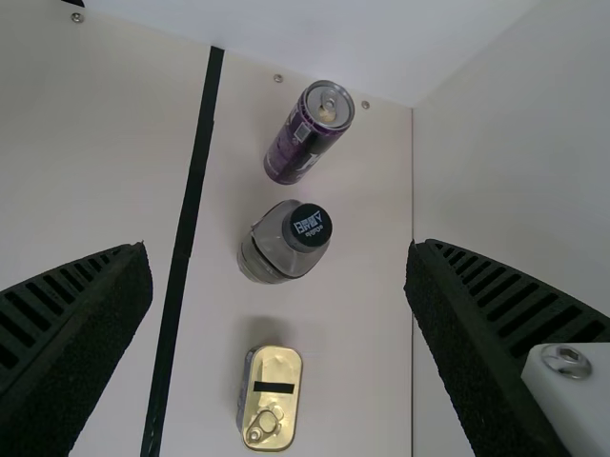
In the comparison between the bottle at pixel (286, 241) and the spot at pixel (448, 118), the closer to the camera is the bottle at pixel (286, 241).
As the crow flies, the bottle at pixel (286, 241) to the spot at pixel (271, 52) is 322 millimeters.
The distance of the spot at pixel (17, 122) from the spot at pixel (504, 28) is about 568 millimeters.
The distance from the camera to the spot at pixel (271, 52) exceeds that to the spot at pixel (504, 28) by 69 millimeters.
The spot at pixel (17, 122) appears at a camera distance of 402 millimeters.
